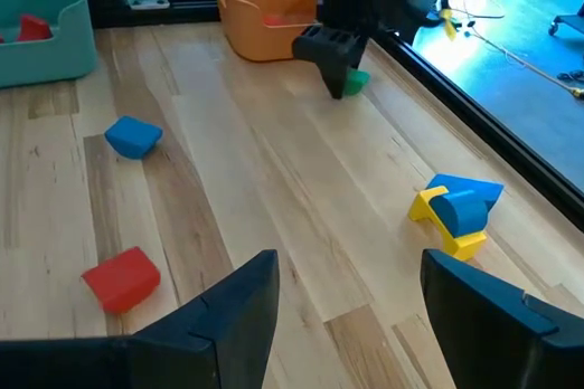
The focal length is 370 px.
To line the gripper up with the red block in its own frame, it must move 72 millimeters down.
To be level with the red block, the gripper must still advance 105 millimeters.
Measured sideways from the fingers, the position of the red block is 139 millimeters left.
